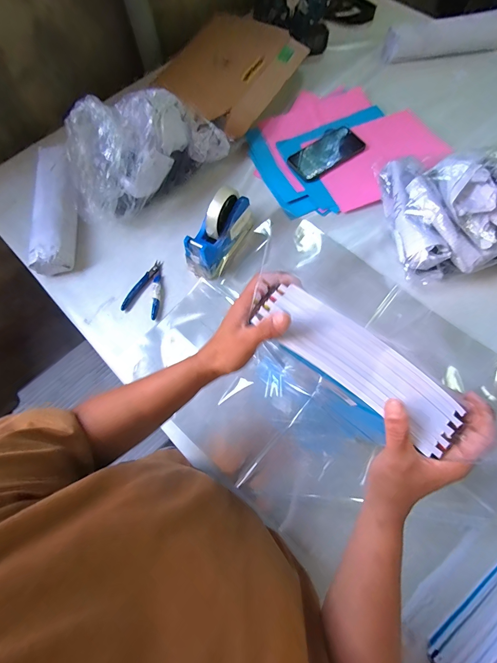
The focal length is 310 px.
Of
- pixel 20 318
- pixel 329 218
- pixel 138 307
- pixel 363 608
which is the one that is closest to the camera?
pixel 363 608

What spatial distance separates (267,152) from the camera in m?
0.70

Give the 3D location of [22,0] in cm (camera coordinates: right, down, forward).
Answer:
(-46.4, -68.0, 63.6)

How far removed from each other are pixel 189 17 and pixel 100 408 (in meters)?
1.10

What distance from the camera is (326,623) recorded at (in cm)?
28.7

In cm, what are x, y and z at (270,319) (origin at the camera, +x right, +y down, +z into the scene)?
(2.0, -1.1, 28.7)

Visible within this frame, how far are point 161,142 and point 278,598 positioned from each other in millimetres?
670

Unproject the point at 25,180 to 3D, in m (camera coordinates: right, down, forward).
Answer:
(-0.510, -0.346, 0.701)

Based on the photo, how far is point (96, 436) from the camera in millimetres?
318

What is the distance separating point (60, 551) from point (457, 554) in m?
0.56

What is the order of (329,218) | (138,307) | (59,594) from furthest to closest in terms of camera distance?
(329,218)
(138,307)
(59,594)

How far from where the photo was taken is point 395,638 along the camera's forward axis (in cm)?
26.8

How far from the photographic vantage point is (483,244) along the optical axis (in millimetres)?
534

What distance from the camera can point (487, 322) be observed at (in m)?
0.58

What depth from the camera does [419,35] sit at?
2.578 ft

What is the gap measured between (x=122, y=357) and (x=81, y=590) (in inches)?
17.11

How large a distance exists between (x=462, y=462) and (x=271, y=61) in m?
0.88

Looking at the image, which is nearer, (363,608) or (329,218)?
(363,608)

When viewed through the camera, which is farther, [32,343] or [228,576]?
[32,343]

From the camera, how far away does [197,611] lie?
20.5cm

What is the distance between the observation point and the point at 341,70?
800 mm

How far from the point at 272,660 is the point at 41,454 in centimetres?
24.2
